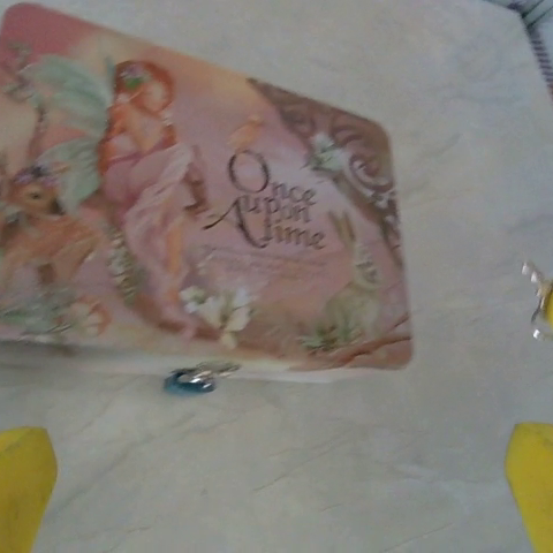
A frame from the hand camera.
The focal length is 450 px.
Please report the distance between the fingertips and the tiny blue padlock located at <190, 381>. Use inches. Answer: about 6.5 in
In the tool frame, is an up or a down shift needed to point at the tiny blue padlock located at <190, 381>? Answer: down
